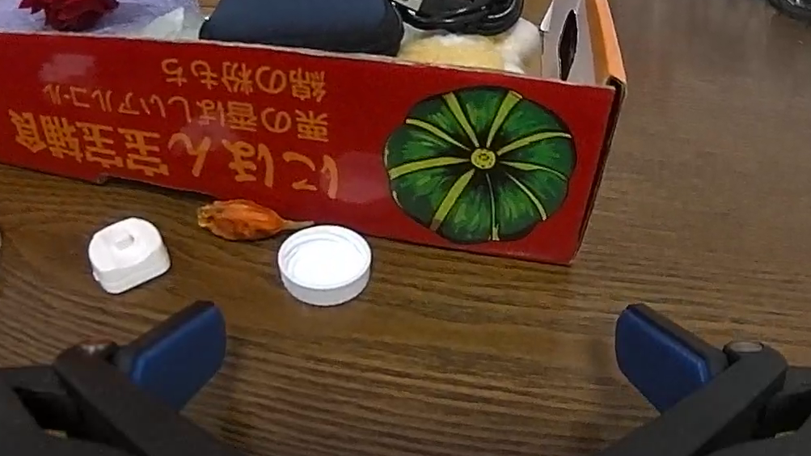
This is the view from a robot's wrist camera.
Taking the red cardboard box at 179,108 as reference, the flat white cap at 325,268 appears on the right side in the photo.
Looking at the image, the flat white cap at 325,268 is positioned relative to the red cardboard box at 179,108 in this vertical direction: down.
